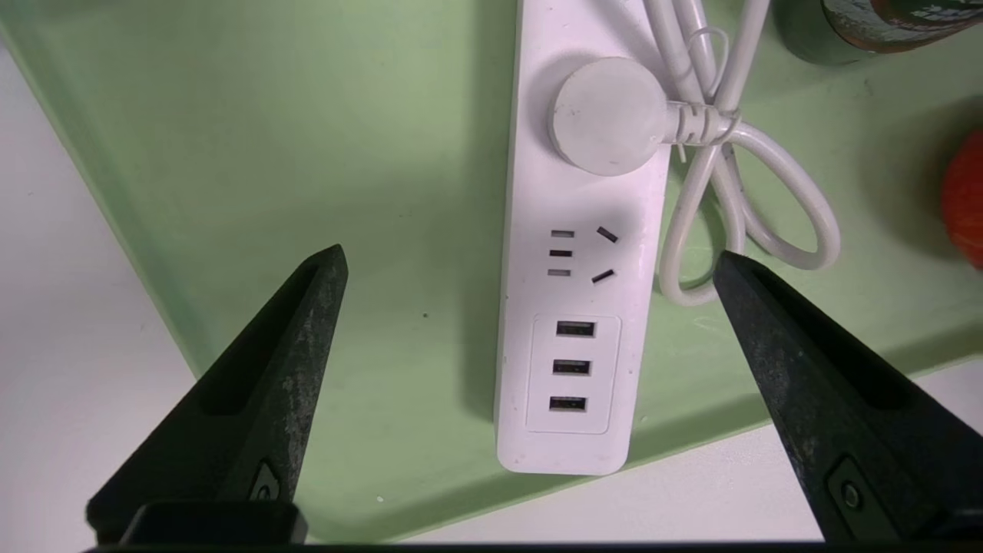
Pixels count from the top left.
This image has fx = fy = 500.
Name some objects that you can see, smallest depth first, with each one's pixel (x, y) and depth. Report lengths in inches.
1. white power strip: [580, 252], 6.3 in
2. red fruit: [962, 190], 6.4 in
3. green tray: [223, 145], 7.0 in

